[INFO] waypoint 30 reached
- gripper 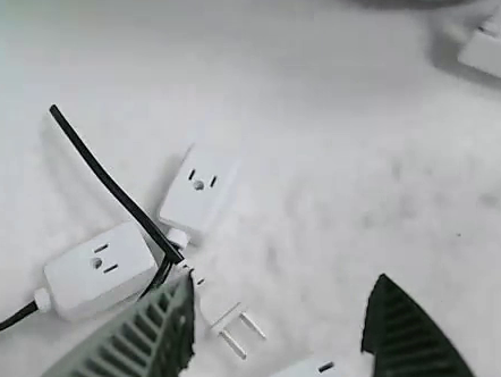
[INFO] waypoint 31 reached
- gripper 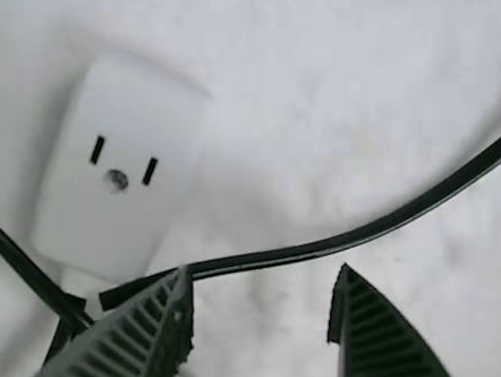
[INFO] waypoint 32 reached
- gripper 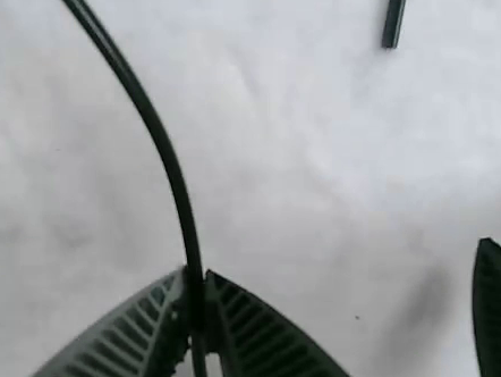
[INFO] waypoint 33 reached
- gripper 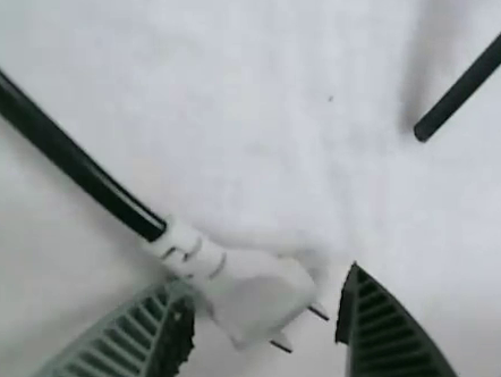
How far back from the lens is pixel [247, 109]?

Somewhere near 11.5 cm.

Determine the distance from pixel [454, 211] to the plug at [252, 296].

6.8 cm

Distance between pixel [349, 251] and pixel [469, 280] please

My estimate is 5.1 cm.

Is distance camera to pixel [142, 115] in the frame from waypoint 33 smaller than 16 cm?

yes

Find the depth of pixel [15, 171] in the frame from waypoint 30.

About 26.0 cm.

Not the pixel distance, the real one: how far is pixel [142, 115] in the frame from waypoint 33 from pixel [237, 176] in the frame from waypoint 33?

I get 2.8 cm.

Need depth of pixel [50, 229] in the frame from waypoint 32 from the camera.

Close to 13.9 cm.

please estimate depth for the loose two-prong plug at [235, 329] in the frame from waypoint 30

Roughly 22.9 cm from the viewpoint.

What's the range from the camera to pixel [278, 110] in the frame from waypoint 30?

I'd say 28.4 cm.

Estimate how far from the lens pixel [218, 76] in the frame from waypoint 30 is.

Roughly 29.1 cm.

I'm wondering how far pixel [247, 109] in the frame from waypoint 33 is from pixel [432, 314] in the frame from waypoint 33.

Around 10.7 cm, point to point.

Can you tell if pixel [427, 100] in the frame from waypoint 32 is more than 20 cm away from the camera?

no

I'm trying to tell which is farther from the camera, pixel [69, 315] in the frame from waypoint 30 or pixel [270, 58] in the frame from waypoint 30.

Pixel [270, 58] in the frame from waypoint 30 lies farther out.

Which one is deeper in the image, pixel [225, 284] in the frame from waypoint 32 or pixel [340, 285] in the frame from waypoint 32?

Farther: pixel [340, 285] in the frame from waypoint 32

